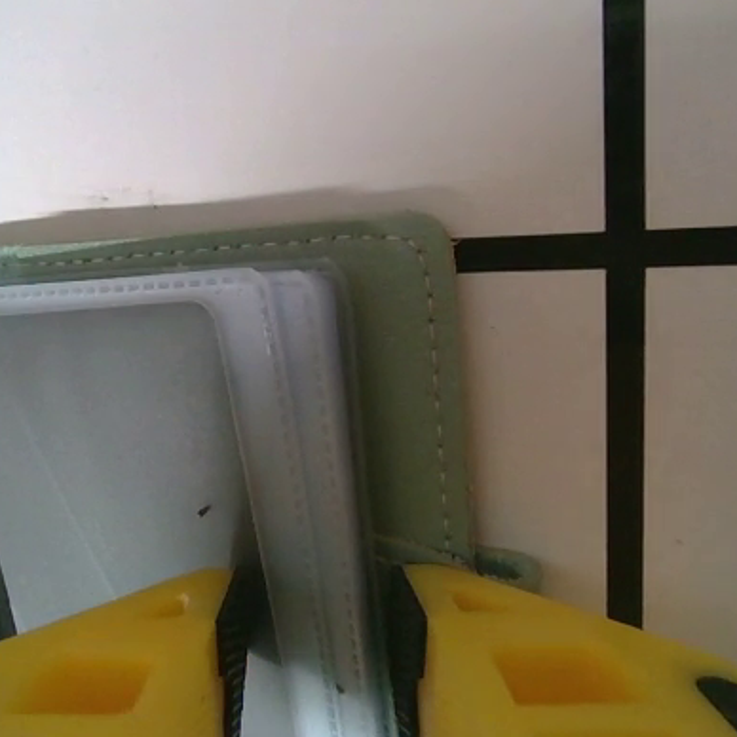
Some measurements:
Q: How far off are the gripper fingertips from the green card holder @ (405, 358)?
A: 33 millimeters away.
